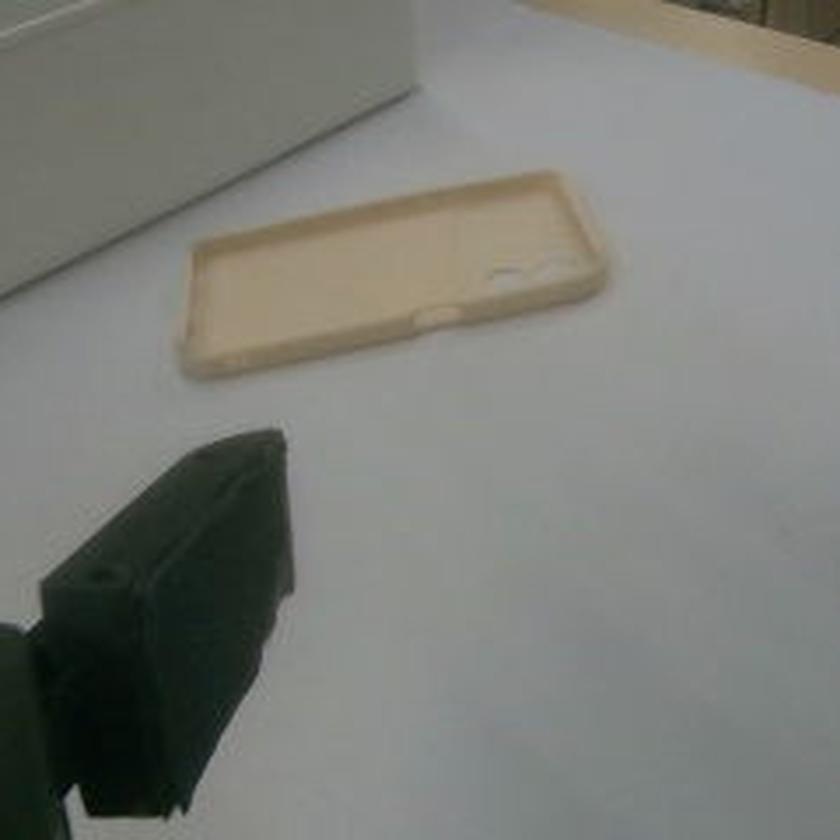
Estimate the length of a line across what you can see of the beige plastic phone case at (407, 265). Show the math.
Real size ≈ 16.9 cm
Opposite edges: (185, 314), (589, 226)
Apparent size = √((589 − 185)² + (314 − 226)²) = 413 px
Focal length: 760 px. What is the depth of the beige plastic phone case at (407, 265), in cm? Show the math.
Depth = focal length × real size ÷ apparent size = 760 × 16.9 ÷ 413 = 31.1 cm
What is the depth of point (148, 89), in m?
0.319
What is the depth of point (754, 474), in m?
0.236
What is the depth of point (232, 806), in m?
0.184
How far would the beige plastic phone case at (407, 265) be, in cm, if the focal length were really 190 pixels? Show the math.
Depth = focal length × real size ÷ apparent size = 190 × 16.9 ÷ 413 = 7.8 cm
